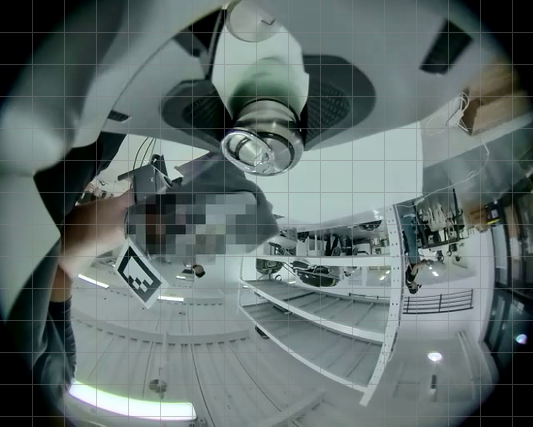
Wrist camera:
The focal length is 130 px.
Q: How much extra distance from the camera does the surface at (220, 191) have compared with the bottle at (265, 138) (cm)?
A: Close to 5.7 cm.
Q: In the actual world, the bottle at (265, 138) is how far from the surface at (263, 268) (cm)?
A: Somewhere around 186.7 cm.
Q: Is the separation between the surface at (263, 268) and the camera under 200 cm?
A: yes
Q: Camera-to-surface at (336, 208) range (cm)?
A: Roughly 53.4 cm from the viewpoint.
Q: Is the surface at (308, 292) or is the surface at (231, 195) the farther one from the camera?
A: Farther: the surface at (308, 292)
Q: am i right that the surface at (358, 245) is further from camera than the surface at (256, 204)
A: yes
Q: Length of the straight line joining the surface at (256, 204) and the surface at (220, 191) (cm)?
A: That's roughly 4.1 cm.
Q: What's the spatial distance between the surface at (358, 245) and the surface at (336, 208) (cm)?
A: Around 556.5 cm.
